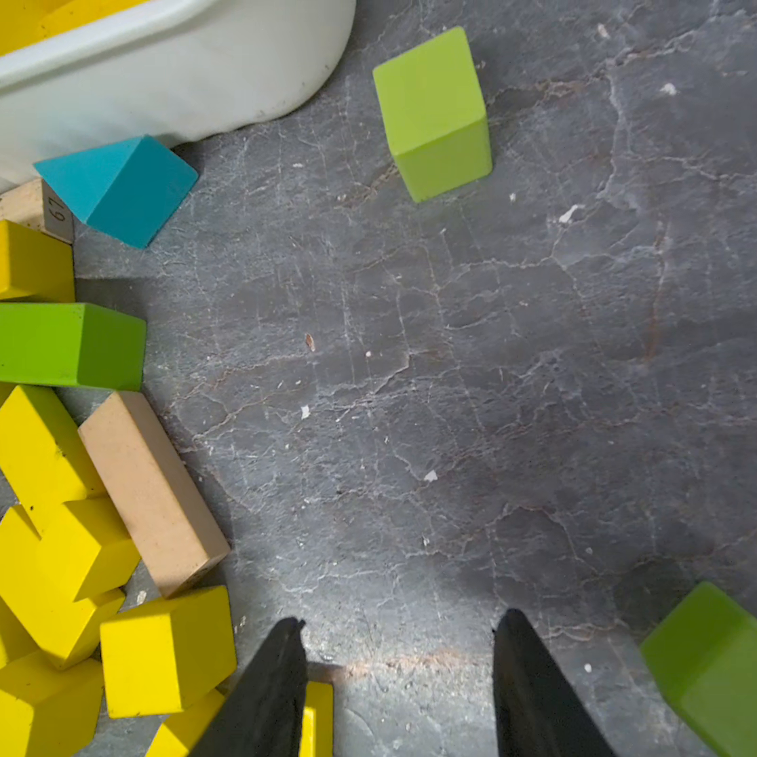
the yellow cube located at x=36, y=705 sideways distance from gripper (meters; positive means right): -0.129
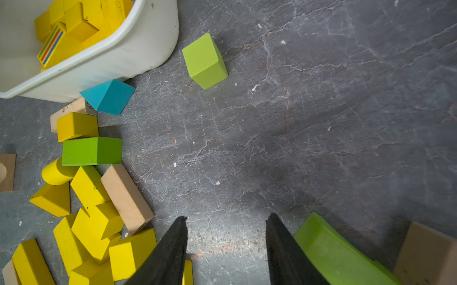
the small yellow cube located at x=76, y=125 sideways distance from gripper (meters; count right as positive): -0.182
